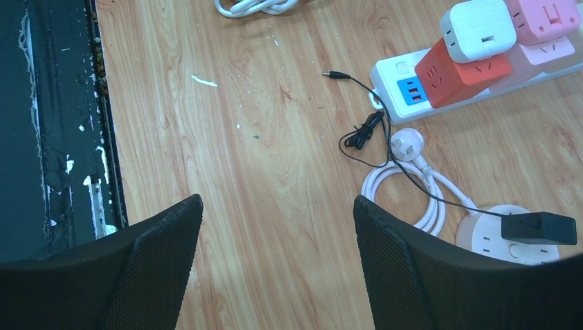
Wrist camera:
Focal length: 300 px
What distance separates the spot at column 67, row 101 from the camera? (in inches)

Looks like 13.2in.

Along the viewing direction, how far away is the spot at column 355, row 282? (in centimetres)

It's 31.9cm away.

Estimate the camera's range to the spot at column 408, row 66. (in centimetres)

About 36.0cm from the camera.

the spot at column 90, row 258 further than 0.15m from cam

no

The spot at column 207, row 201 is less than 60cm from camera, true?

yes

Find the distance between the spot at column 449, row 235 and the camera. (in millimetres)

342mm or so.

